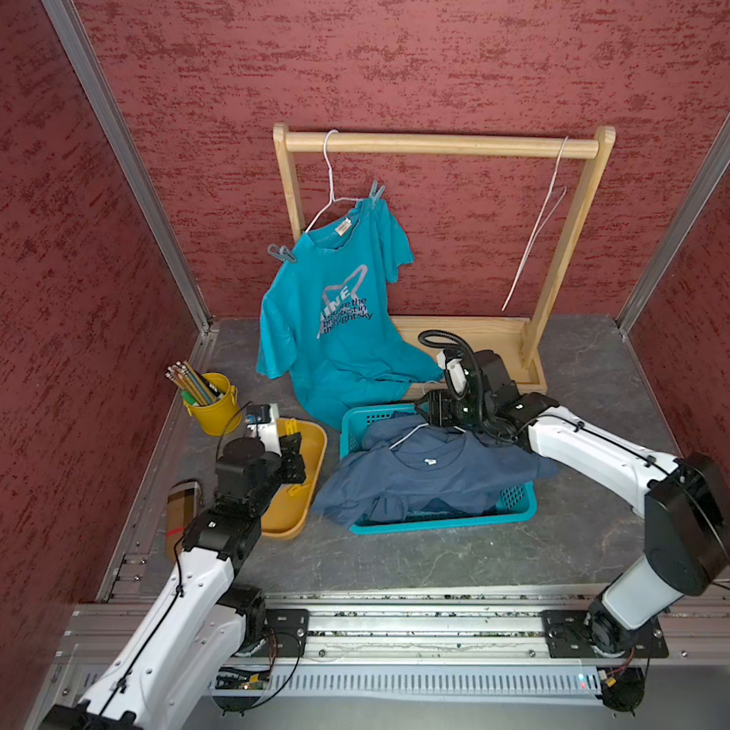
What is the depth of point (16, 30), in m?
0.652
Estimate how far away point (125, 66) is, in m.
0.787
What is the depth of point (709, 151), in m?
0.897
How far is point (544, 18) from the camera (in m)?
0.725
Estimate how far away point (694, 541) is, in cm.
45.3
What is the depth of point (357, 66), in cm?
77.6
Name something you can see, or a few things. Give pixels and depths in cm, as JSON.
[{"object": "coloured pencils bunch", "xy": [197, 389], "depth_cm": 92.6}, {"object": "grey clothespin on teal shoulder", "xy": [283, 253], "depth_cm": 70.9}, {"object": "teal t-shirt", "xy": [331, 321], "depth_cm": 99.3}]
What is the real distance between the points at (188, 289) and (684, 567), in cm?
116.0
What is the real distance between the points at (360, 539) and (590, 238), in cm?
86.5
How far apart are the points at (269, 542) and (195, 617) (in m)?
0.343
